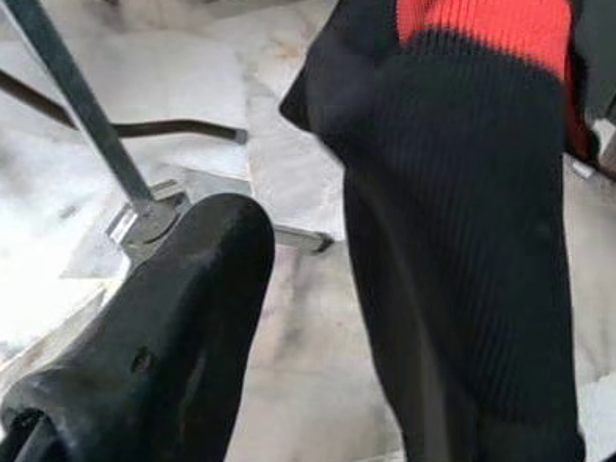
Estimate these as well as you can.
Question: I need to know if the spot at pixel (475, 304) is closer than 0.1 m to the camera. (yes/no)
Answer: Yes

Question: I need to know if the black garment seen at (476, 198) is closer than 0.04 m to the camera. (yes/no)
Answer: No

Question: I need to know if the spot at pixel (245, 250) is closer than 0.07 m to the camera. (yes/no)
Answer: No

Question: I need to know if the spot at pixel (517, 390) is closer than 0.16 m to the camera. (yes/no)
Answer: Yes

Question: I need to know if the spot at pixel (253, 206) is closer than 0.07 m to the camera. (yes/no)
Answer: No

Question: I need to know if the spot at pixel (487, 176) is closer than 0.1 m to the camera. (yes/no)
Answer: Yes

